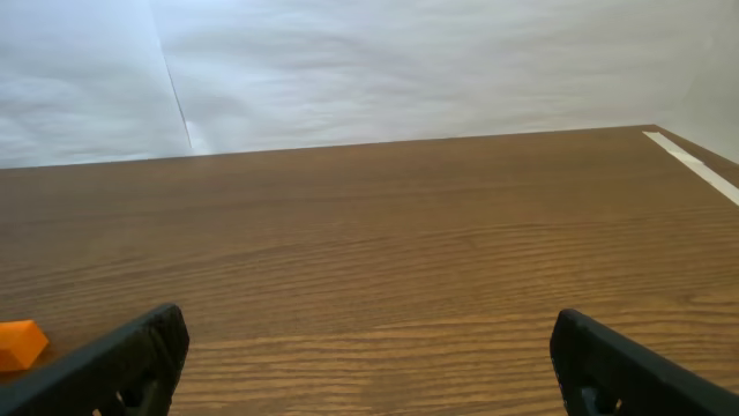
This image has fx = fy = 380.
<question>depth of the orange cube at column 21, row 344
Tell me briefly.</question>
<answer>Looking through the camera, the orange cube at column 21, row 344 is about 28.3 cm away.</answer>
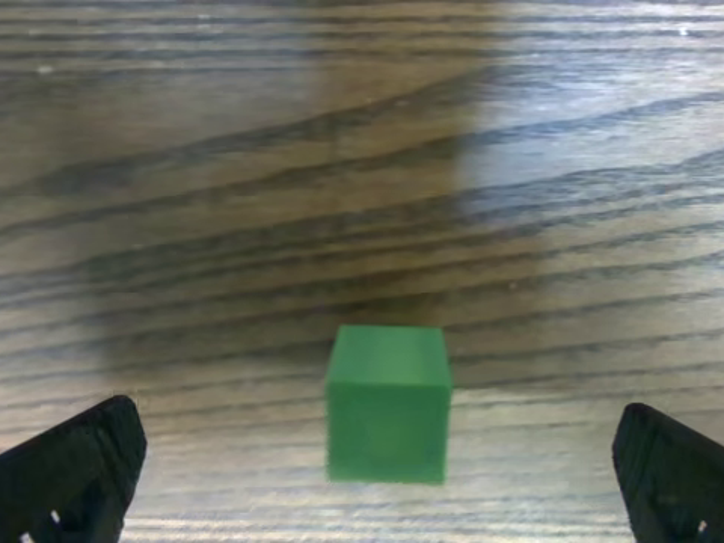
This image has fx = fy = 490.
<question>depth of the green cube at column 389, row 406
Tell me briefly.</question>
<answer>Looking through the camera, the green cube at column 389, row 406 is about 9.8 cm away.</answer>
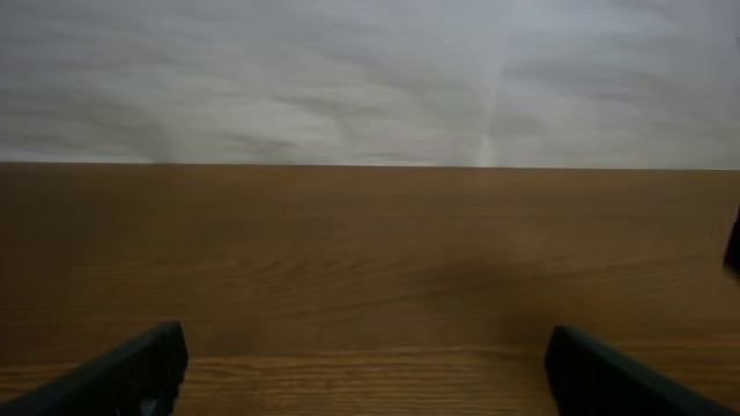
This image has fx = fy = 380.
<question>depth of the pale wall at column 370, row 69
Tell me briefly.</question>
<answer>Looking through the camera, the pale wall at column 370, row 69 is about 56.8 cm away.</answer>
